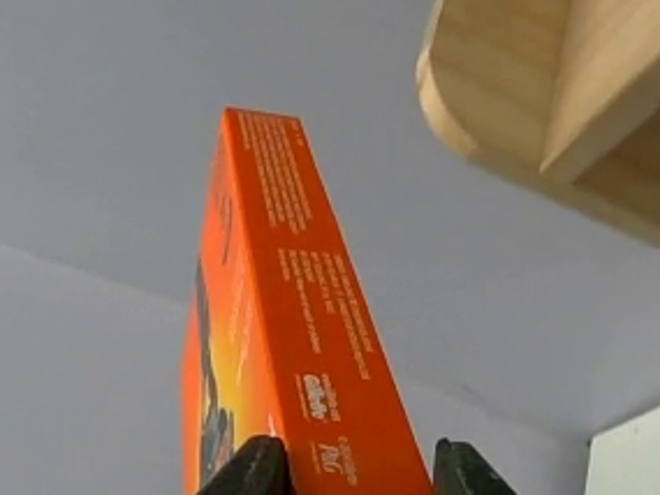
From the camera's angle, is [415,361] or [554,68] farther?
[415,361]

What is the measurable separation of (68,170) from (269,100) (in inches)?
9.85

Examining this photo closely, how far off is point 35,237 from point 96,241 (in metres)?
0.07

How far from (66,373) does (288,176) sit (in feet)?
2.58

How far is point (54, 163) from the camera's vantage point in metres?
0.85

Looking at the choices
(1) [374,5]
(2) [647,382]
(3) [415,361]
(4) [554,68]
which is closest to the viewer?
(4) [554,68]

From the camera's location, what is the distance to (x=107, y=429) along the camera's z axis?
37.47 inches

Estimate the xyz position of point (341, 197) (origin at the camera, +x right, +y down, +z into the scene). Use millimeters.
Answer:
(10, -41, 786)

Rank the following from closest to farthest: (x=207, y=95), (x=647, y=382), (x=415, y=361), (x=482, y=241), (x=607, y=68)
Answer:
(x=607, y=68), (x=207, y=95), (x=482, y=241), (x=647, y=382), (x=415, y=361)

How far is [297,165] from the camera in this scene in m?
0.25

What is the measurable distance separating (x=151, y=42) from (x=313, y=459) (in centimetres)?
57.7

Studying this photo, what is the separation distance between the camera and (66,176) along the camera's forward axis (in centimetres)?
86.1

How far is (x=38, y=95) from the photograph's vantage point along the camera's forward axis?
76.5cm

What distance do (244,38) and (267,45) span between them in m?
0.02

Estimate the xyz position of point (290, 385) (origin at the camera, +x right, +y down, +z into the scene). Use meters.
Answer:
(-0.007, 0.024, 0.160)

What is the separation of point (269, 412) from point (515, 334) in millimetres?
789

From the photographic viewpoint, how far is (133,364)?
99.1cm

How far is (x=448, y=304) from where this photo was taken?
2.956 ft

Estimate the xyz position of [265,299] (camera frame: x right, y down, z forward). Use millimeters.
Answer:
(-13, 11, 186)

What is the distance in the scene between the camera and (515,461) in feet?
3.55

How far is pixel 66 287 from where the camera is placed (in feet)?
3.30

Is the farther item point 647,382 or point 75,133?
point 647,382

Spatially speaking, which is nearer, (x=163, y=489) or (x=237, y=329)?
(x=237, y=329)
